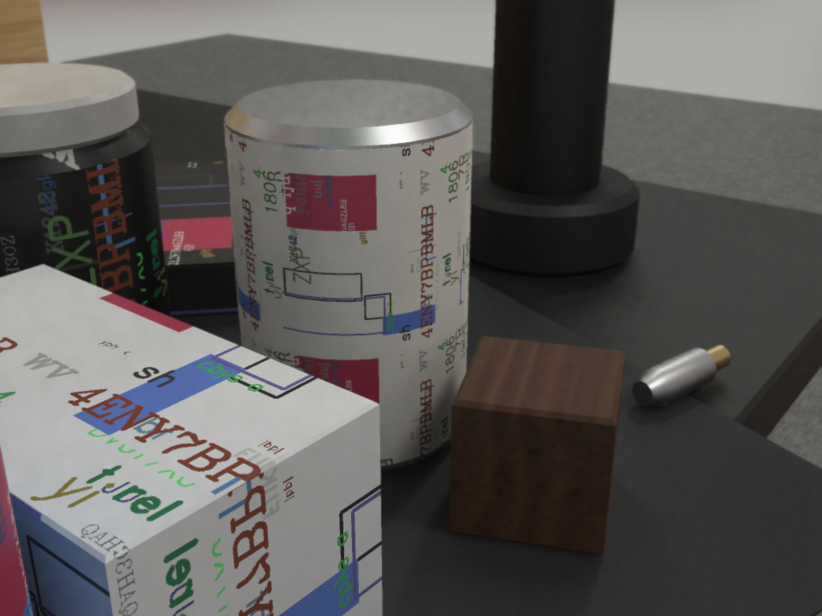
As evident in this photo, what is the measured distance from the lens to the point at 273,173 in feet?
0.90

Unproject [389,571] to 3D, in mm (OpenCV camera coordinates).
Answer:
(-6, 71, 269)

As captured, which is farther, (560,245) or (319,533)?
(560,245)

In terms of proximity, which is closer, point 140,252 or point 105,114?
point 105,114

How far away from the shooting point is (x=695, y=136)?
3954 mm

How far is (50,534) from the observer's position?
177 mm

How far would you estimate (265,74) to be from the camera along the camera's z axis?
5116 millimetres

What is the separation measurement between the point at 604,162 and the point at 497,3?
3252 mm

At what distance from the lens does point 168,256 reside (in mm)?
420

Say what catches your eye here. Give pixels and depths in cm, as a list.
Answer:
- block (535, 443): 26.5 cm
- plug (679, 376): 34.7 cm

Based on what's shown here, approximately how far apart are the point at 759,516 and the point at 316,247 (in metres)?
0.15

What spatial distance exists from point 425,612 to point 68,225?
0.16 metres

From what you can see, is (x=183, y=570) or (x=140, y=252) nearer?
(x=183, y=570)

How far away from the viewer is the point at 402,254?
28.2 cm

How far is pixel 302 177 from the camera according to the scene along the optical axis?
0.27 metres

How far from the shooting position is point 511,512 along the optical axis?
10.85 inches

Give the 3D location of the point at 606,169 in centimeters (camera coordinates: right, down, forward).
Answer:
(9.9, -7.0, 50.3)

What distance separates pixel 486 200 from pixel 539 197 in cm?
2.5
